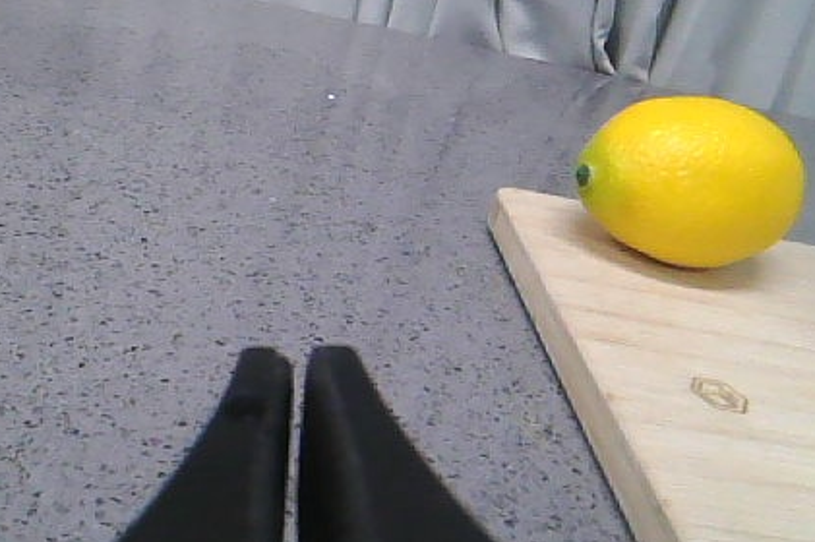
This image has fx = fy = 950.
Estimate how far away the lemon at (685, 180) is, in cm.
34.3
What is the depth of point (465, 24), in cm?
73.1
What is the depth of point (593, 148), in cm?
36.5
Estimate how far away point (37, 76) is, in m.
0.48
